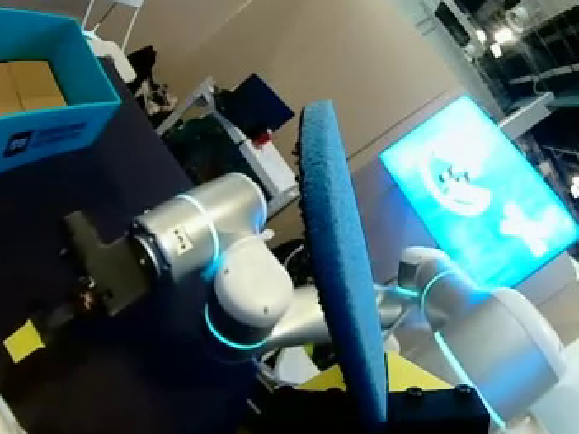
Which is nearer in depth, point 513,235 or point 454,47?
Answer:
point 513,235
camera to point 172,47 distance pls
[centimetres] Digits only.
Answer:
239
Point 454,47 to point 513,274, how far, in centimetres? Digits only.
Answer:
566
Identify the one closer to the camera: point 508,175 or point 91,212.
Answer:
point 91,212
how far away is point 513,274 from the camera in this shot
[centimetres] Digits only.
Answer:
134
